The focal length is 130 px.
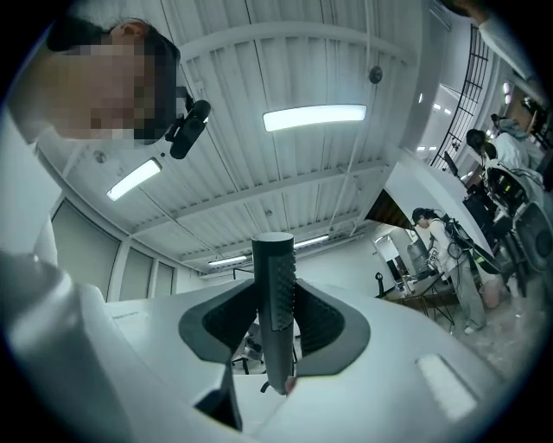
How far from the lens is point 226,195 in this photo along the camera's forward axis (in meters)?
2.066

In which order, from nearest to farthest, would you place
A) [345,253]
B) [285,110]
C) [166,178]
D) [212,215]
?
[285,110]
[166,178]
[212,215]
[345,253]

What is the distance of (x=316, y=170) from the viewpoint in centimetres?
210.8

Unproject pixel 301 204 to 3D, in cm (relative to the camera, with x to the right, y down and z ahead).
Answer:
(49.0, -25.5, 275.7)

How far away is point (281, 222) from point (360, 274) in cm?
333.9

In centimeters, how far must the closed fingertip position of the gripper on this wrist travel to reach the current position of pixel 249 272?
186.6

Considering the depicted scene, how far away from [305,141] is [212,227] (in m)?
2.484

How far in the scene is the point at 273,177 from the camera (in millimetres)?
2046

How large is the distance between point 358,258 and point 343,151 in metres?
3.824

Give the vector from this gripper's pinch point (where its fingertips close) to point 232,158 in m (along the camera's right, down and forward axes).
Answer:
(-0.616, -0.833, 1.525)

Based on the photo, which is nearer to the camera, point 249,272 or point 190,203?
point 249,272

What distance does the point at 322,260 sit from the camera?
4321 mm

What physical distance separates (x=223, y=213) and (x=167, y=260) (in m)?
2.637

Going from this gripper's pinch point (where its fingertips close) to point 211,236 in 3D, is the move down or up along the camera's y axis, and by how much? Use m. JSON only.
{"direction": "down", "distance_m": 0.434}

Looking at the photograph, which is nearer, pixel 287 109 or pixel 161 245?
pixel 287 109

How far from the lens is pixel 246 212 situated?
2577mm

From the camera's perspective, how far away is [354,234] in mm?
4267

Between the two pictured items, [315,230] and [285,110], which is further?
[315,230]

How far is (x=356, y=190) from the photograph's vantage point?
277.2 centimetres

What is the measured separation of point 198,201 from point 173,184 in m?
0.499

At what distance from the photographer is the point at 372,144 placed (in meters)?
1.835

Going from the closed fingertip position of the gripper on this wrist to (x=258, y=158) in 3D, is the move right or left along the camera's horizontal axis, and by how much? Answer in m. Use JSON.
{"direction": "left", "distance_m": 0.263}

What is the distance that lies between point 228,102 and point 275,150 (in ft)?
2.751

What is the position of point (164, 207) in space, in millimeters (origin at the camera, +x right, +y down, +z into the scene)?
(-2059, -169, 1935)

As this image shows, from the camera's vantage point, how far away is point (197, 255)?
11.070ft

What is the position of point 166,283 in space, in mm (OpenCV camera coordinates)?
(-3247, 1940, 2869)

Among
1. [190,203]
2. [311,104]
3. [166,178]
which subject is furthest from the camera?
[190,203]
